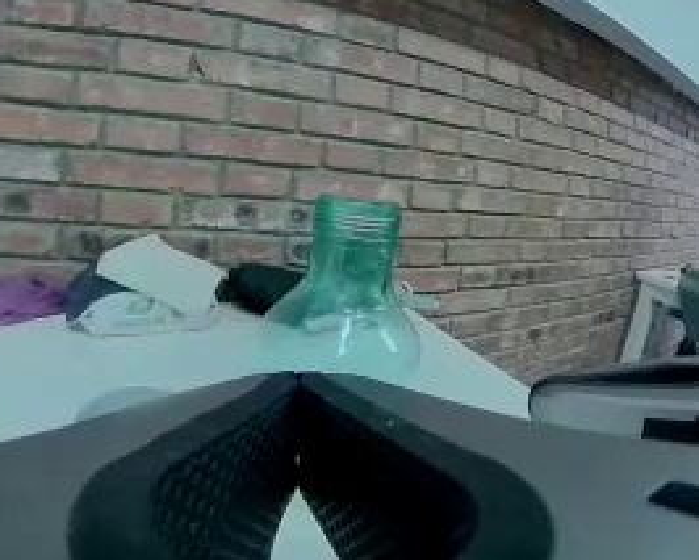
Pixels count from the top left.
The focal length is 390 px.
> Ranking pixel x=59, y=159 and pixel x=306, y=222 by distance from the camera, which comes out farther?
pixel x=306, y=222
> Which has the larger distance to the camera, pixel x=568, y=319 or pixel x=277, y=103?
pixel x=568, y=319
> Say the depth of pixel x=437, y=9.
about 67.5 centimeters
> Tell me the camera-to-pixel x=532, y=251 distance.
about 101.0 centimeters
